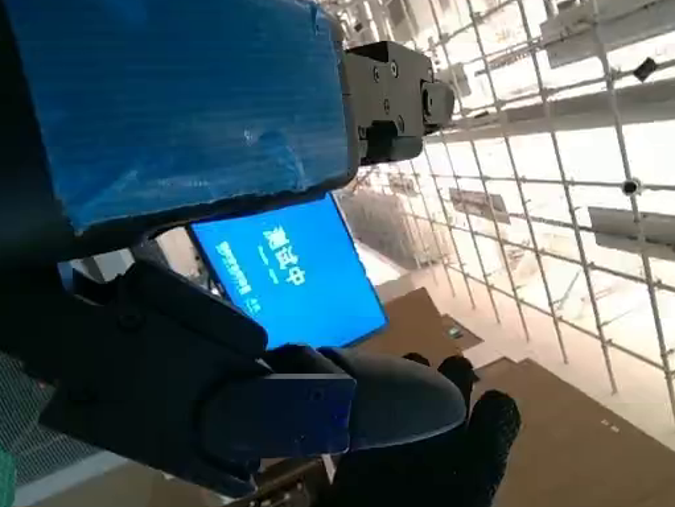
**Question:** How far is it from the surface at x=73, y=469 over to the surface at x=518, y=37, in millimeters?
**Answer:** Somewhere around 3485 millimeters.

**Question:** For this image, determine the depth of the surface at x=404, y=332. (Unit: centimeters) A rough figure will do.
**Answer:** Looks like 379 centimeters.

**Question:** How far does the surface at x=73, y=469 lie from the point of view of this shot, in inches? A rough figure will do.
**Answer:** I'd estimate 56 inches.

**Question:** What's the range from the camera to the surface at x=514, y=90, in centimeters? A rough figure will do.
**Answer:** The depth is 373 centimeters.

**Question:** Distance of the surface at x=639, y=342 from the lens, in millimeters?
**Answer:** Estimated at 3344 millimeters.

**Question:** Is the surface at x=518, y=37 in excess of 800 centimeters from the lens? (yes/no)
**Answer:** no

